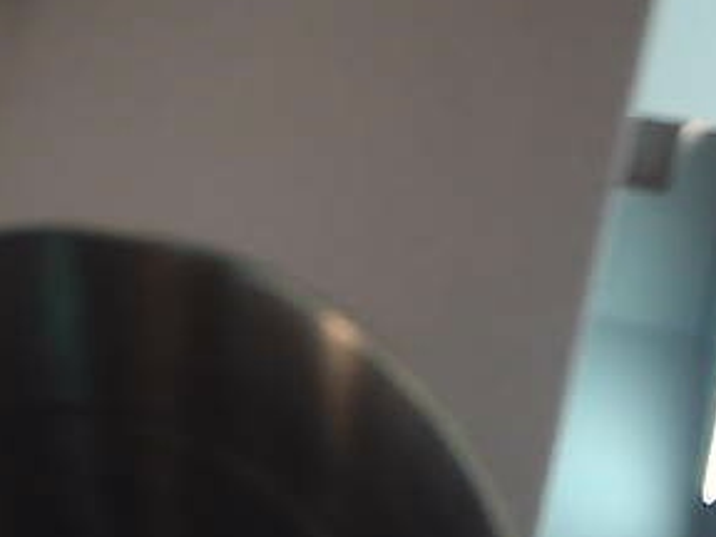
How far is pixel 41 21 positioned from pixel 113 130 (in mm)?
64

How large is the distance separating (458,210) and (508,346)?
6.1cm

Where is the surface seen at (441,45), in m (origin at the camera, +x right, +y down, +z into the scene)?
(0.036, -0.097, 0.498)

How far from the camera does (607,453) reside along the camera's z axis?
124.38 inches

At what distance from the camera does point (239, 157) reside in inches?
19.68

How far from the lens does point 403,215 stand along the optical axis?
0.49m

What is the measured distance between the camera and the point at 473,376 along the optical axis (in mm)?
489

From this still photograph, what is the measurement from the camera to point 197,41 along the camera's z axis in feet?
1.66

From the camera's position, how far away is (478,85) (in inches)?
19.54

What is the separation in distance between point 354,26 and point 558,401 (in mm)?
183

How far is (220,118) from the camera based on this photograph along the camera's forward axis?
50.2cm

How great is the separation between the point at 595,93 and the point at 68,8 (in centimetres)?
23.9

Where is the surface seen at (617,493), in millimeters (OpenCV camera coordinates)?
(681, 594, 3145)

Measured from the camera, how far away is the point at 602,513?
3148mm

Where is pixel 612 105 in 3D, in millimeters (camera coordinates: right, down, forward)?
(107, -69, 492)

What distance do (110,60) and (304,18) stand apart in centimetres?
9.1

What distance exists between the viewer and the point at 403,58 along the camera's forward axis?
0.50 metres
